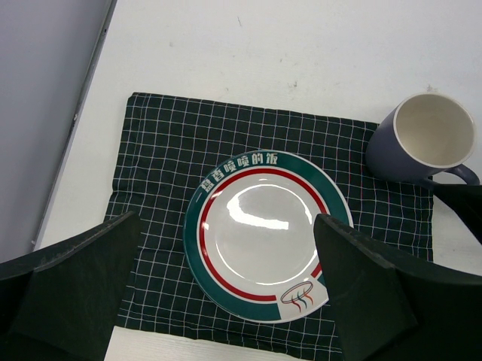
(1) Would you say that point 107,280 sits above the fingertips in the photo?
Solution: no
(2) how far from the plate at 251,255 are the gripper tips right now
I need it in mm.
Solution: ~211 mm
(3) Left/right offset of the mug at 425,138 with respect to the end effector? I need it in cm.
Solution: right: 21.4 cm
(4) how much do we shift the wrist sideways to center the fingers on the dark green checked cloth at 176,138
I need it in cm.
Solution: left: 7.5 cm
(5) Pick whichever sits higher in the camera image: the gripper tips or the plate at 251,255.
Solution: the gripper tips
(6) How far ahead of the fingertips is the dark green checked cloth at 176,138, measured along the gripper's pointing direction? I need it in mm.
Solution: ~206 mm
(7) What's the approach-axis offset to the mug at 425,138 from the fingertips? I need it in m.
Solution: ~0.165 m
